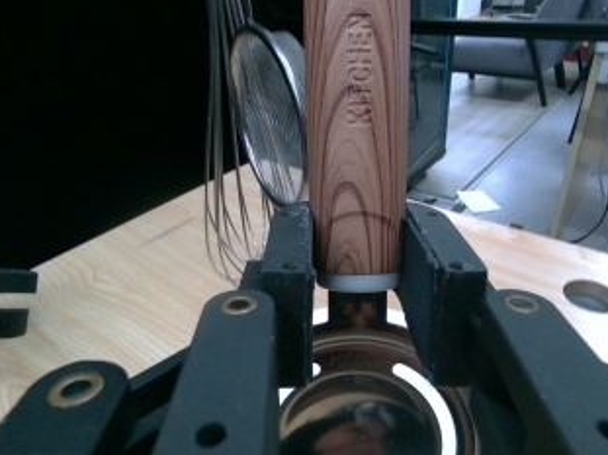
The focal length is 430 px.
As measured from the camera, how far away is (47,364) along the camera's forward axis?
398 mm

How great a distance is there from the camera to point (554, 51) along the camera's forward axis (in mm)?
2804

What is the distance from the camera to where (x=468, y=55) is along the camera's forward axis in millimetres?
2882

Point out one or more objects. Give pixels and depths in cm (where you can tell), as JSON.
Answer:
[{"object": "handle", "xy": [354, 139], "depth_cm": 9.3}, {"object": "shiny metal bowl", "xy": [362, 411]}]

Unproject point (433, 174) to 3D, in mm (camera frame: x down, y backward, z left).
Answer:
(-264, -2087, -647)

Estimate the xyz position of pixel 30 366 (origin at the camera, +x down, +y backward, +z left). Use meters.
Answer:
(0.125, -0.398, 0.246)

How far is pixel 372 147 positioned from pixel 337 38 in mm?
24

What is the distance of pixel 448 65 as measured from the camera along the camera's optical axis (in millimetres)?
2049

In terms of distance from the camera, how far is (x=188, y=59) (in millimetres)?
1296

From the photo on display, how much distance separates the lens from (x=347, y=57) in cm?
9.1

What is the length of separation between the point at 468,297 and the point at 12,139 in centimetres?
122.9

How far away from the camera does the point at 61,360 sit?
1.310 feet

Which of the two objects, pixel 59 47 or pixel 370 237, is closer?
pixel 370 237

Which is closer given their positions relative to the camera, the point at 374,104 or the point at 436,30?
the point at 374,104

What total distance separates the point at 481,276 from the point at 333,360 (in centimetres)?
3.8

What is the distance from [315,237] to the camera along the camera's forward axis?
10.1 cm

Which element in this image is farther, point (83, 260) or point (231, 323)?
point (83, 260)

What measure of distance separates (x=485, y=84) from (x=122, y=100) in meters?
3.02
